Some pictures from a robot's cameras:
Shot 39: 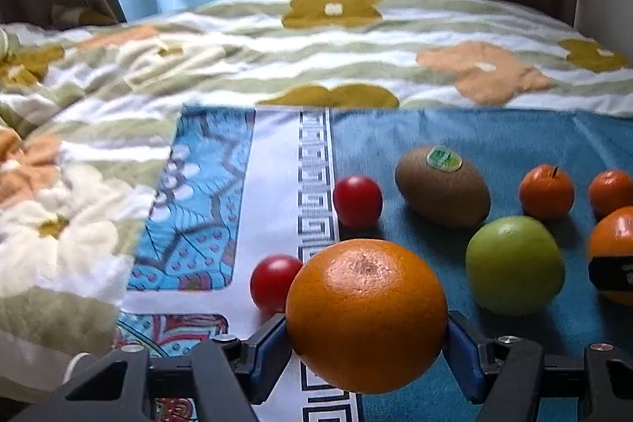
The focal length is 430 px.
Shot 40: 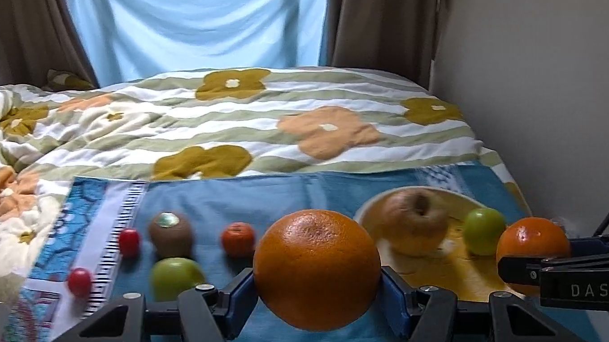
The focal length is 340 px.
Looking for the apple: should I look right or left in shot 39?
right

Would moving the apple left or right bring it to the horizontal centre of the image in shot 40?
right

